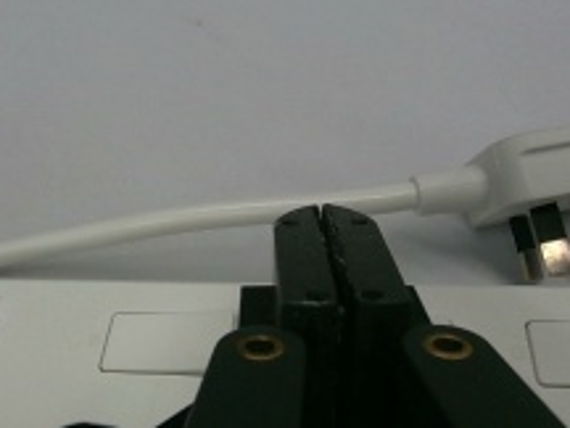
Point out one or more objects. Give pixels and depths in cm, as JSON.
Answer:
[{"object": "power strip", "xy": [507, 307], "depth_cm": 12.0}]

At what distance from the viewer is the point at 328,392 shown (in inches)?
3.05

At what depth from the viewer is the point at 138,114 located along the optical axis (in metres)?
0.204

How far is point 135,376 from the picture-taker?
0.117m

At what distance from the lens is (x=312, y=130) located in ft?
0.628

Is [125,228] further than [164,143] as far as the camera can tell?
No

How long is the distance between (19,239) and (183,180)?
0.051 meters

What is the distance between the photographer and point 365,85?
0.203 meters

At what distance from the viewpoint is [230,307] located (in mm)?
124

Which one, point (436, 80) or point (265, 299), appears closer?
point (265, 299)

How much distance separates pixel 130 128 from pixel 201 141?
0.027 meters

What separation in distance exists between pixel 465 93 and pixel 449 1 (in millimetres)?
56

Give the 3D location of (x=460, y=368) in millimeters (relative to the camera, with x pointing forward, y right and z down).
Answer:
(67, 20, 18)

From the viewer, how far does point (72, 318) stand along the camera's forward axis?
12.6 cm

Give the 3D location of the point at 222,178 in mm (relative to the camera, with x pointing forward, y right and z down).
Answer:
(181, -20, -11)

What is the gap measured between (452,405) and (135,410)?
0.071 m

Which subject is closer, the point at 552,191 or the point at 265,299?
the point at 265,299

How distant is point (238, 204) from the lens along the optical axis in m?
0.146
